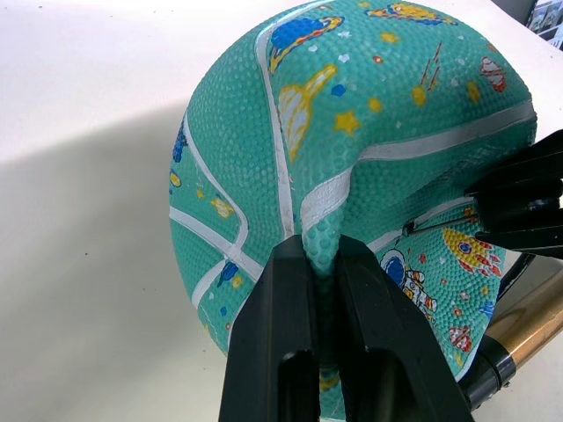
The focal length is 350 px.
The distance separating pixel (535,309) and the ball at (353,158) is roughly 22.4 cm.
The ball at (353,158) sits 7.7 cm from the camera.
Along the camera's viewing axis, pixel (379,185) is 9.7 cm out.
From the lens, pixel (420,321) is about 6.3 cm away.
